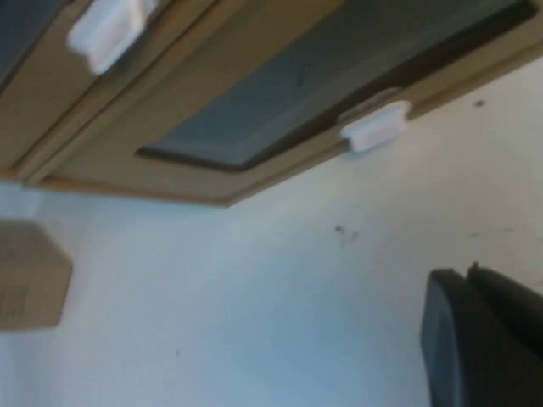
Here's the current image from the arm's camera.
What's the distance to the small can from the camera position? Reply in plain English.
I can't see the small can here.
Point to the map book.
I can't tell, because I don't see any map book.
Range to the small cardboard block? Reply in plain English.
About 52.9 cm from the camera.
